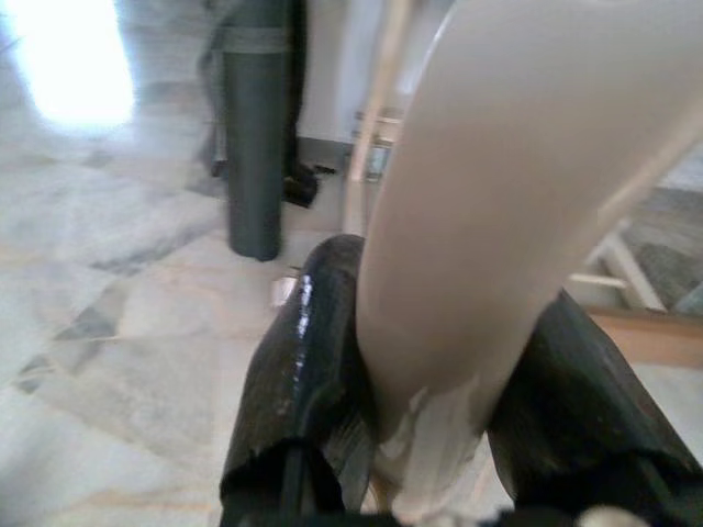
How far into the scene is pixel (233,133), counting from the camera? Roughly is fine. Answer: 866 millimetres
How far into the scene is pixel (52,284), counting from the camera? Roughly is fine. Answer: 924 millimetres
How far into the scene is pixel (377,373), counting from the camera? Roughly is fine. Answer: 63 millimetres
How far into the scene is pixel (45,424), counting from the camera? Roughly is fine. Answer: 743 millimetres
